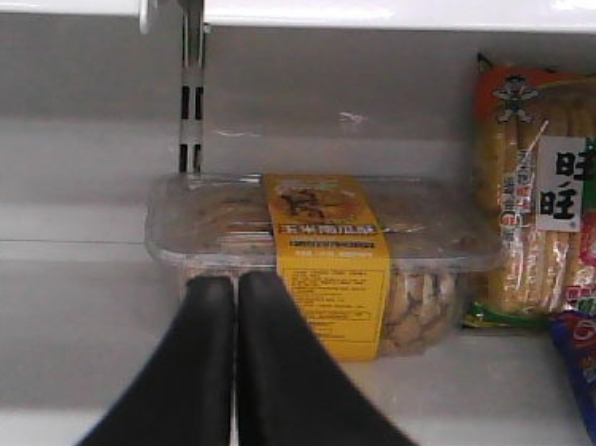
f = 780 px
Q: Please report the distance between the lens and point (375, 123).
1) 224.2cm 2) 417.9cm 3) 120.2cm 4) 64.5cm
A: 4
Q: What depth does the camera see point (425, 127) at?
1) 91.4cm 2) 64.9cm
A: 2
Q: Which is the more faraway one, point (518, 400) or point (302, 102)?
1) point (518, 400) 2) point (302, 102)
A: 2
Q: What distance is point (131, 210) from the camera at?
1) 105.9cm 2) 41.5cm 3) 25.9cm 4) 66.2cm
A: 4
